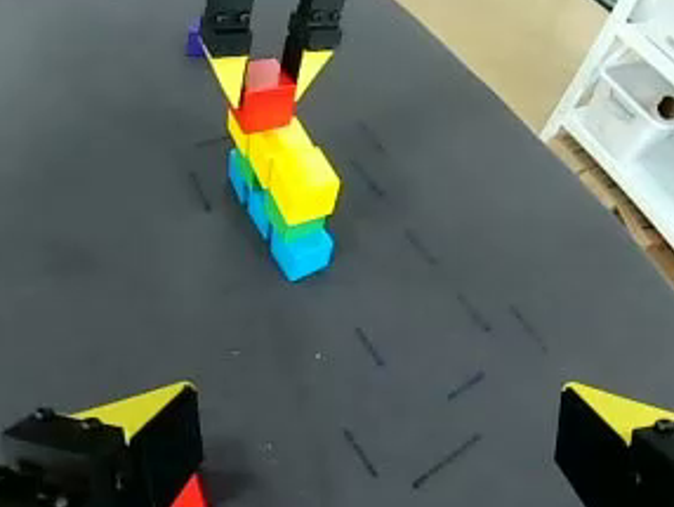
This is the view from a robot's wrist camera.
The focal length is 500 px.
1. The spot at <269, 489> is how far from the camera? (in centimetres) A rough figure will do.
26 centimetres.
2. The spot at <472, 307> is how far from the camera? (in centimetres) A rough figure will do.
36 centimetres.
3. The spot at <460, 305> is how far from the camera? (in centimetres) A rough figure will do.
36 centimetres.
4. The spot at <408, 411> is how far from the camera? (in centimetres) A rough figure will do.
31 centimetres.
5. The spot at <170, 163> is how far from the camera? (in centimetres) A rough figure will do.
38 centimetres.
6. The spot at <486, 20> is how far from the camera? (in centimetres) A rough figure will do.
220 centimetres.
